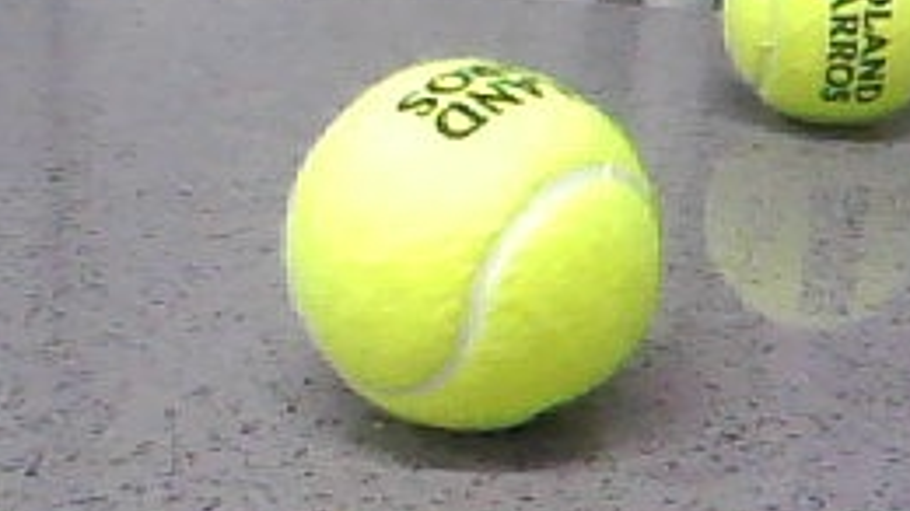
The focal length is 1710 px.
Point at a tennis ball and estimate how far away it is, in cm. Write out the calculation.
Position in the image: (470, 208)
Edges: (285, 245), (659, 245)
Span in pixels = 659 - 285 = 374 px
Real span: about 6.6 cm
Depth = focal length * real span / span in pixels = 1710 * 6.6 / 374 = 30.2 cm
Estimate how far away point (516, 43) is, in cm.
58.3
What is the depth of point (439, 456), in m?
0.315
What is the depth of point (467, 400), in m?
0.301
